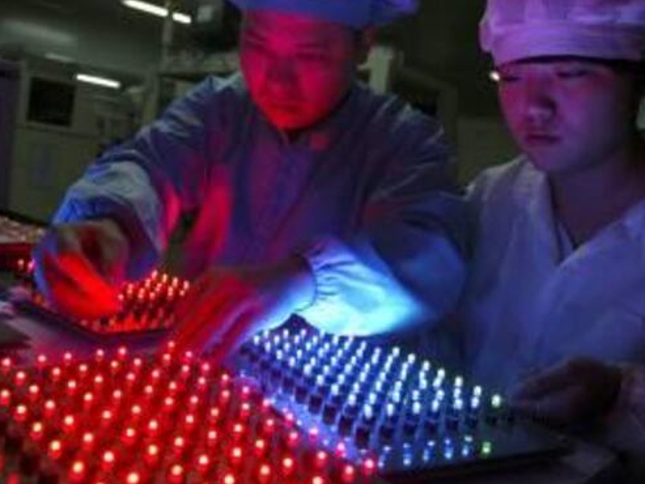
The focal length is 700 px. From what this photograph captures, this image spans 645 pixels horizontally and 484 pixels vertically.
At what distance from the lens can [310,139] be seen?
1.45m

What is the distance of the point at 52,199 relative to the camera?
344 centimetres

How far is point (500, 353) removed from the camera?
1363 millimetres

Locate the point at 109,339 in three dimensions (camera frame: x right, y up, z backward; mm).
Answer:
(-296, -135, -947)

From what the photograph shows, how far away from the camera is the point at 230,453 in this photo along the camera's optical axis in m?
0.59

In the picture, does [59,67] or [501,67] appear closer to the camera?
[501,67]

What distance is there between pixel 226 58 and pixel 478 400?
292 centimetres

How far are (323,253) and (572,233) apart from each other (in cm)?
57

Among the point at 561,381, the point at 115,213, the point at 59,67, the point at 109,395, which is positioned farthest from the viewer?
the point at 59,67

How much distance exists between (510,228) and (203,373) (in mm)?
866

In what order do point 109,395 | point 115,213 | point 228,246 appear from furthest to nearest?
point 228,246 > point 115,213 > point 109,395

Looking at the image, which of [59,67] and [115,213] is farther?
[59,67]

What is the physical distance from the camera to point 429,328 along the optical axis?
1.38 meters

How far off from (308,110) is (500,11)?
385mm

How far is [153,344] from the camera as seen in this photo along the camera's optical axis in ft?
3.22

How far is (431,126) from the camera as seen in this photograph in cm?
146

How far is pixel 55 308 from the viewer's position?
103 centimetres

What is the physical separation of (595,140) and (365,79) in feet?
7.57

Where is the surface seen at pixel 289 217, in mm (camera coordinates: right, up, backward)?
(-70, 50, -1466)

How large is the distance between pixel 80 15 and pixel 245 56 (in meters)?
5.42

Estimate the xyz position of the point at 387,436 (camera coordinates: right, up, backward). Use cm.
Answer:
(7, -20, -72)

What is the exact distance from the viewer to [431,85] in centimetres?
426

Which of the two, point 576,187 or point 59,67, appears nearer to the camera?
point 576,187
